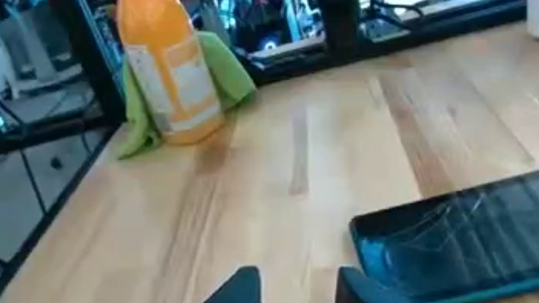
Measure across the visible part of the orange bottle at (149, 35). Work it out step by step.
Actual span ≈ 8.1 cm
Opposite edges: (123, 45), (189, 22)
Span in the image = sqrt((189 - 123)^2 + (45 - 22)^2) = 70 px
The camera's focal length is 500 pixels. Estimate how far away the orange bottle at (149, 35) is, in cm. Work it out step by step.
Depth = focal length * actual span / span in the image = 500 * 8.1 / 70 = 57.9 cm
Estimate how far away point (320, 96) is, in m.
0.640
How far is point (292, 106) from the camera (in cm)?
63.6
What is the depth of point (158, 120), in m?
0.616
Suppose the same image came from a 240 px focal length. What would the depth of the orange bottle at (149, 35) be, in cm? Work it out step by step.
Depth = focal length * actual span / span in the image = 240 * 8.1 / 70 = 27.8 cm
